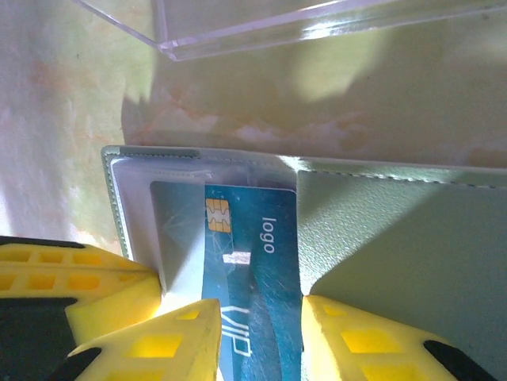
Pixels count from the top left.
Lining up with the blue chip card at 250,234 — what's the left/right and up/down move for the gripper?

left 3 millimeters / up 19 millimeters

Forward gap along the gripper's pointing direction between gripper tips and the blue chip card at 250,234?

around 13 millimeters

